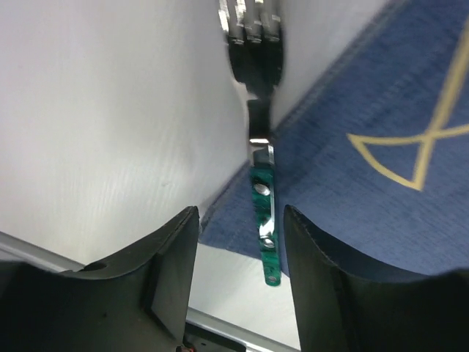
If the blue cloth located at <409, 224> were dragged vertically to the bottom of the photo, would the bottom-right quarter contain it?
Answer: Yes
If you covered the half of the photo that doesn't show the part of the blue cloth located at <409, 224>, which half would stay visible, right or left?
Answer: Right
